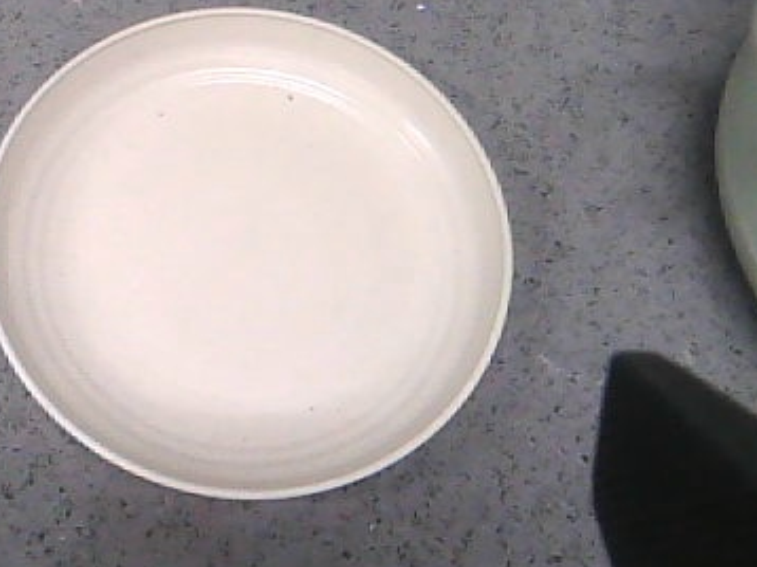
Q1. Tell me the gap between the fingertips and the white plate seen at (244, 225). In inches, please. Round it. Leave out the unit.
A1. 11

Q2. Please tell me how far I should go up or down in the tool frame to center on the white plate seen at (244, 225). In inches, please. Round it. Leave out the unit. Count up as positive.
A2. -4

